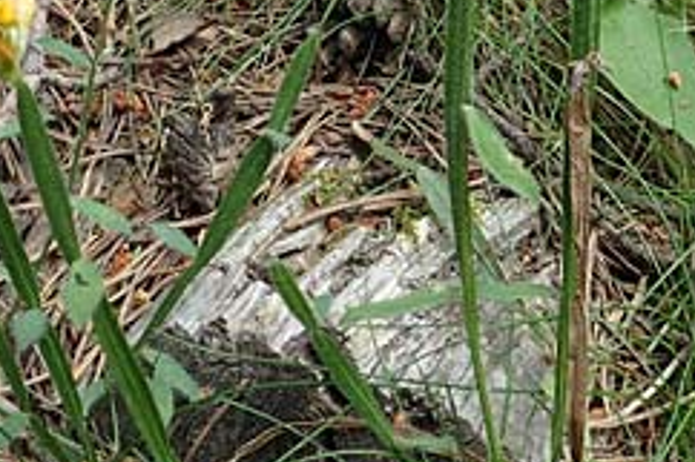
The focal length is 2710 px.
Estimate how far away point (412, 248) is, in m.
0.733
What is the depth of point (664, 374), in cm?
72.7
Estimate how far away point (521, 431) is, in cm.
70.2
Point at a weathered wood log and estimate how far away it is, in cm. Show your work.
Location: (397, 354)
Edge pixels: (173, 434), (552, 294)
Apparent size = sqrt((552 - 173)**2 + (434 - 294)**2) = 404 px
Real size ~ 10.4 cm
Depth = focal length * real size / apparent size = 2710 * 10.4 / 404 = 69.8 cm
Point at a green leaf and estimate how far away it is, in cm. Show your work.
Location: (242, 179)
Edge pixels: (145, 340), (320, 33)
Apparent size = sqrt((320 - 145)**2 + (340 - 33)**2) = 353 px
Real size ~ 8.0 cm
Depth = focal length * real size / apparent size = 2710 * 8.0 / 353 = 61.4 cm
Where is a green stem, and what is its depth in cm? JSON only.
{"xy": [578, 187], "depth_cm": 63.0}
